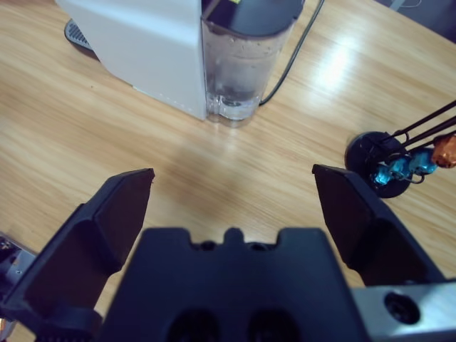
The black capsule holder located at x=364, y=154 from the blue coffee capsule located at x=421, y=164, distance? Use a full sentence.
The real-world distance between the black capsule holder located at x=364, y=154 and the blue coffee capsule located at x=421, y=164 is approximately 9.8 centimeters.
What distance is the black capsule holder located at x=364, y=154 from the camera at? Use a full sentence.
The distance between the camera and the black capsule holder located at x=364, y=154 comes out to 33.4 centimeters.
